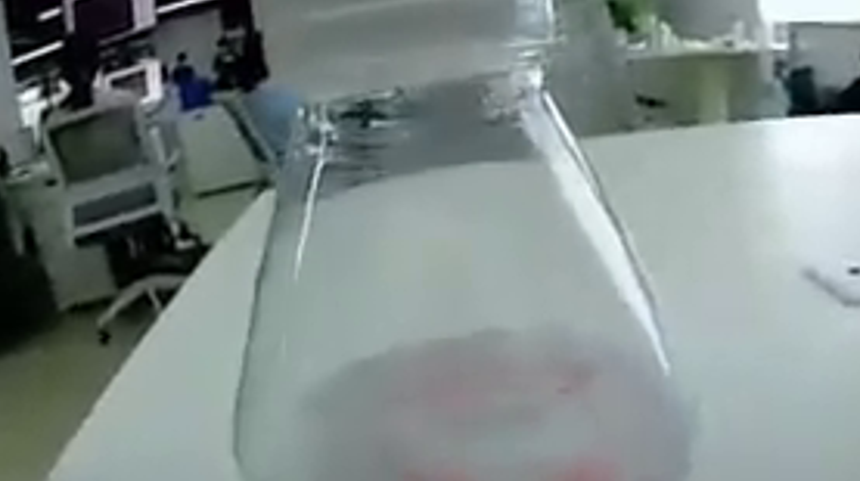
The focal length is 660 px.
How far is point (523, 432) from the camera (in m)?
0.066
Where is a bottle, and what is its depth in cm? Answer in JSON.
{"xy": [461, 414], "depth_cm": 6.6}
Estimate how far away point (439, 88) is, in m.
0.064
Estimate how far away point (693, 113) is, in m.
3.967
